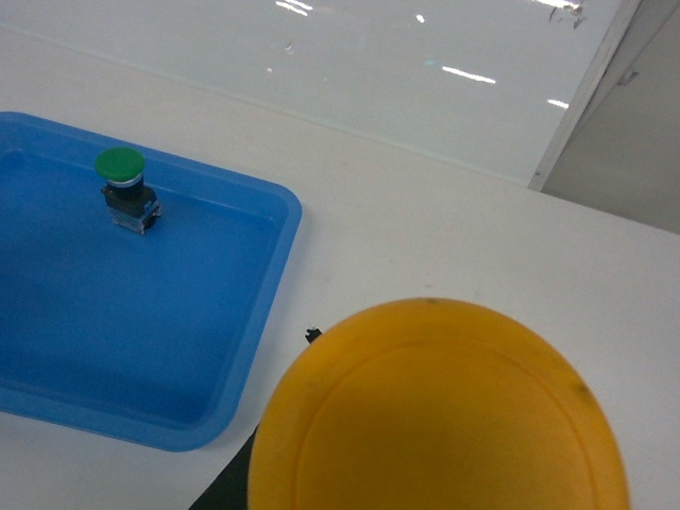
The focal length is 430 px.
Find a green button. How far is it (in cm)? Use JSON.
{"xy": [119, 164], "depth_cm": 34.2}
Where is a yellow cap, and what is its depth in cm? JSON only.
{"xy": [426, 403], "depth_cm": 7.1}
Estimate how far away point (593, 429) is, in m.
0.068
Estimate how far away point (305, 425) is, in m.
0.070
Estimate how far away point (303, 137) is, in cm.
53.0
